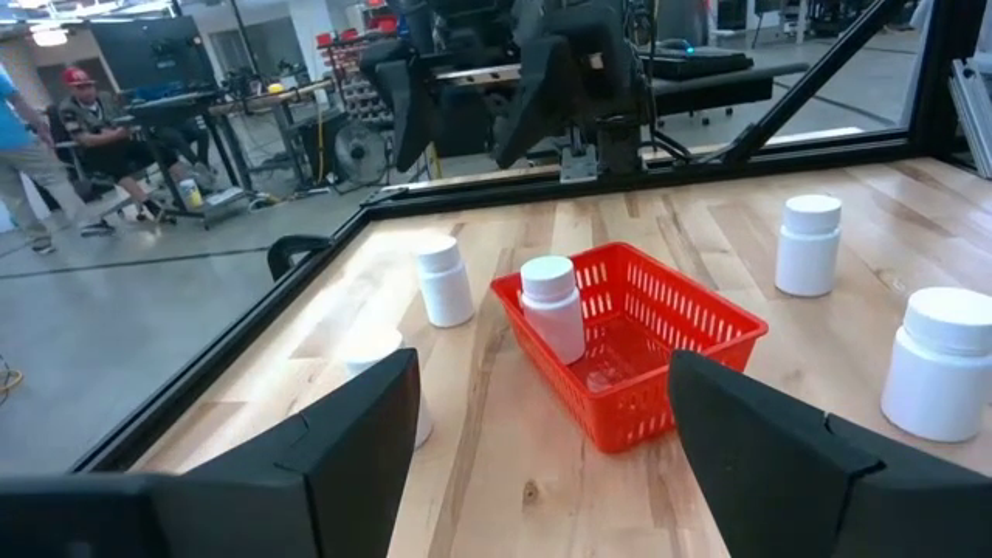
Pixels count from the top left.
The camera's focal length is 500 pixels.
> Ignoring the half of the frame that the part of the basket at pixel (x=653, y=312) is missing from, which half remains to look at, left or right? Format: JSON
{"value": "right"}
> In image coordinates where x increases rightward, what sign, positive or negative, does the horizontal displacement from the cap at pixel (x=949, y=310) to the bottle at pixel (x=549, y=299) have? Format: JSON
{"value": "negative"}
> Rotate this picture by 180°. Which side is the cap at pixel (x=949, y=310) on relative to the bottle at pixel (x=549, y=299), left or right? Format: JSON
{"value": "left"}
